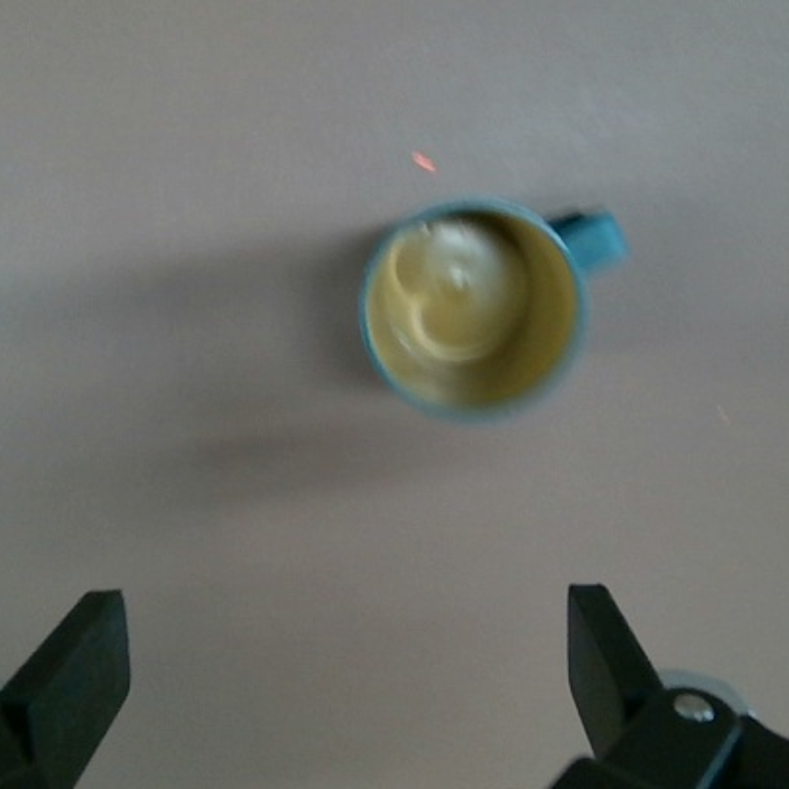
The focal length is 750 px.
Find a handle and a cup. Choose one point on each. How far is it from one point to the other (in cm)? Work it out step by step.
Handle: pixel (592, 236), depth: about 34.5 cm
Cup: pixel (472, 304), depth: about 36.3 cm
Offset in the image plane: about 6.2 cm
Depth offset = 36.3 - 34.5 = 1.8 cm
Total distance = sqrt(offset in the image plane^2 + depth offset^2) = sqrt(6.2^2 + 1.8^2) = 6.5 cm
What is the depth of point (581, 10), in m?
0.34
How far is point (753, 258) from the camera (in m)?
0.36
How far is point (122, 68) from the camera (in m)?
0.35
